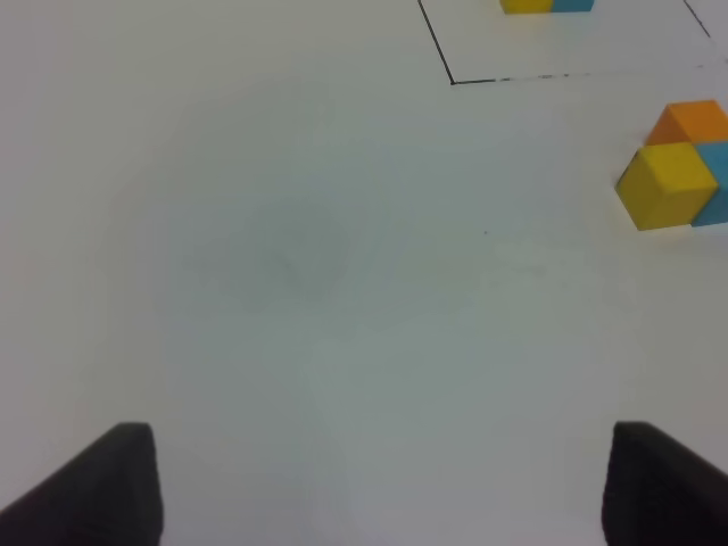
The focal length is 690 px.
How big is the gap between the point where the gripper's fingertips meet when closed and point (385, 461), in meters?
0.242

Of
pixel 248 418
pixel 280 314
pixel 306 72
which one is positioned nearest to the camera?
pixel 248 418

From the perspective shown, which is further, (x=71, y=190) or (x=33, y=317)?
(x=71, y=190)

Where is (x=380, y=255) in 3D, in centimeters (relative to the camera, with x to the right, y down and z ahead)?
(0.6, -1.4, 43.1)

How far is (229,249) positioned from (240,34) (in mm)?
205

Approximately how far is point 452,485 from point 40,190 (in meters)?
0.306

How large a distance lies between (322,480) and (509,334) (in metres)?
0.139

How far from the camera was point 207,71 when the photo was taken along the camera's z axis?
510 millimetres

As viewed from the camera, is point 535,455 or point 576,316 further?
point 576,316

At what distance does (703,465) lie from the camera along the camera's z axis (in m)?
0.104

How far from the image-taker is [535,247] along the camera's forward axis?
0.446 meters

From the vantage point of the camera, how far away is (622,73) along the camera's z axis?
1.811 feet

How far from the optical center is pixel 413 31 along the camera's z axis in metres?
0.559

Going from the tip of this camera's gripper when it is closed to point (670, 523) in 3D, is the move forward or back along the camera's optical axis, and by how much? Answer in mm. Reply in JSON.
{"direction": "back", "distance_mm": 23}

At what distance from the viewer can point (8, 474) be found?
33.6 cm

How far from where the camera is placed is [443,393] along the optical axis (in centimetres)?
38.2

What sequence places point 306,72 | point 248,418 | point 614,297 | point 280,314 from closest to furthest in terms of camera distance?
1. point 248,418
2. point 280,314
3. point 614,297
4. point 306,72

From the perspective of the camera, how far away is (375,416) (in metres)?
0.371

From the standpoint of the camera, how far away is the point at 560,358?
40.1cm

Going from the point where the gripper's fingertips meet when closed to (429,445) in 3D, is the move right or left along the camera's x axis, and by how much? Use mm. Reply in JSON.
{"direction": "right", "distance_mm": 28}

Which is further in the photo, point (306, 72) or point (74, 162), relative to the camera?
point (306, 72)

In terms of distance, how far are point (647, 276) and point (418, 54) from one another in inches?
9.68

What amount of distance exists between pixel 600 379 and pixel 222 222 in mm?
246

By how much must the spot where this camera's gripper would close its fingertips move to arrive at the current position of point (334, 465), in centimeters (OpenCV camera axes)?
(-2.1, 6.6, 23.0)

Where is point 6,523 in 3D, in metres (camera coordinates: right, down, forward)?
(-0.045, 0.031, 0.086)

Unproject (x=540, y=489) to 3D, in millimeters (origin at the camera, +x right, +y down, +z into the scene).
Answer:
(87, 109, 357)

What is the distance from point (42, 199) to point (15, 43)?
0.509ft
